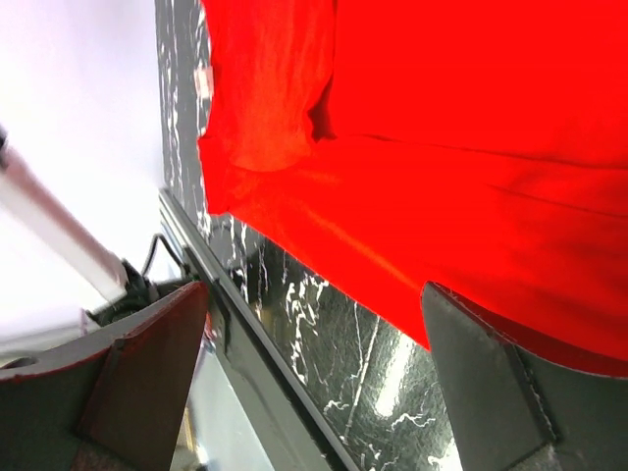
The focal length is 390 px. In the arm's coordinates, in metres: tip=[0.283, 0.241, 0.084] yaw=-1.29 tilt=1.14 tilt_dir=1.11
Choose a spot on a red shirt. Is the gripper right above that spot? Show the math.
Red shirt: pixel (442, 147)
Where the gripper would land: (437, 263)
Offset right in the picture ≈ 0.000 m
Offset up in the picture ≈ 0.054 m
Picture right, in the arm's axes = (cos(yaw), sin(yaw)) = (cos(-1.29), sin(-1.29)) = (0.277, -0.961)
Picture up, in the arm's axes = (-sin(yaw), cos(yaw)) = (0.961, 0.277)
Move = offset right × picture right + offset up × picture up = 0.000 × (0.277, -0.961) + 0.054 × (0.961, 0.277) = (0.052, 0.015) m
Goal = tip + move = (0.283, 0.241) + (0.052, 0.015) = (0.335, 0.256) m
Length of the move = √(0.052² + 0.015²) = 0.054 m
Lined up (within 0.02 m)? 0.054 ≥ 0.02, so no
